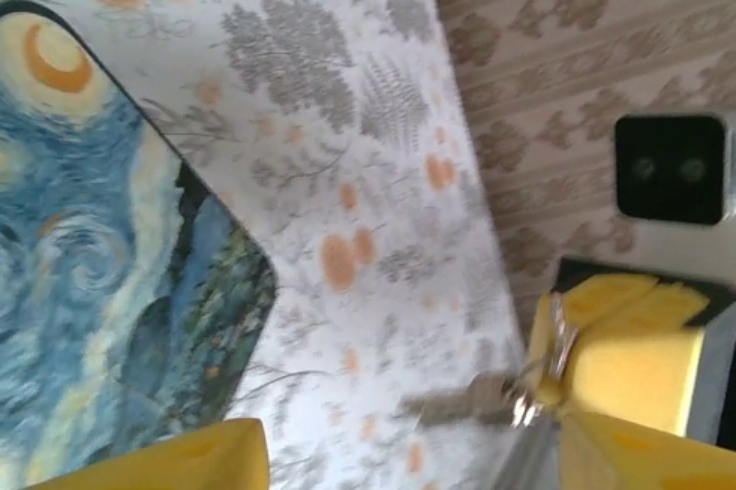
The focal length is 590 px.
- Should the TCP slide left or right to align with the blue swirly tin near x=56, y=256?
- Left.
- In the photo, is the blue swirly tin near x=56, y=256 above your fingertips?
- Yes.
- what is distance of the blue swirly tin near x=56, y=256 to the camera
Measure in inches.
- 5.9 in.
